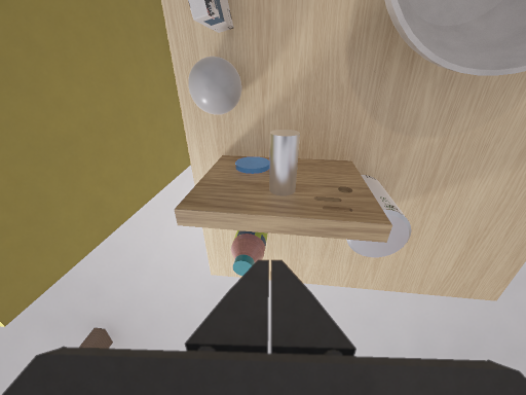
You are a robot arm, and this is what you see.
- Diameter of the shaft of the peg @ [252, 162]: 5 cm
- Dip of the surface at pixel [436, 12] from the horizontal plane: 0°
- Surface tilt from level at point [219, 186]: 90°
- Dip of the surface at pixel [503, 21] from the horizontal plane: 55°
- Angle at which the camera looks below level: 60°
